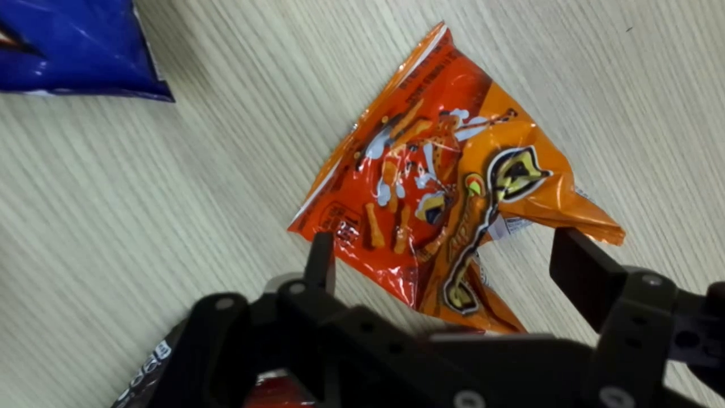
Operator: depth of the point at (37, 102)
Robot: roughly 18.8 centimetres
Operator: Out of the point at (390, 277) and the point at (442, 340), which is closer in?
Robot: the point at (442, 340)
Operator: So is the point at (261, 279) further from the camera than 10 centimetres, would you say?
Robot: yes
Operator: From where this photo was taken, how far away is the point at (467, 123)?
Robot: roughly 17.8 centimetres
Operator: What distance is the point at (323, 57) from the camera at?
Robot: roughly 19.7 centimetres
